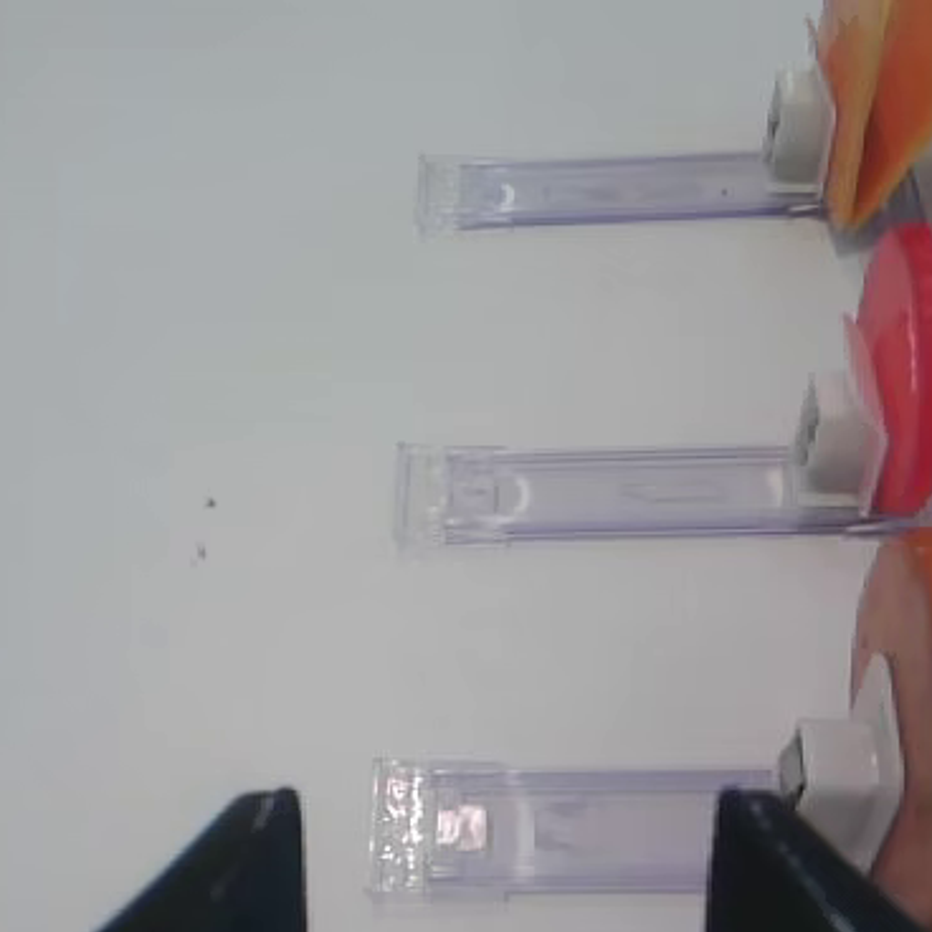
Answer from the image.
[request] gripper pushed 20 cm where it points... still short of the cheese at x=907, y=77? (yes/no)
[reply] yes
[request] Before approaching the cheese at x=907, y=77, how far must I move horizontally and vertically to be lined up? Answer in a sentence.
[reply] To line the gripper up with the cheese at x=907, y=77, it should move 13.8 cm to the right and 6.6 cm up.
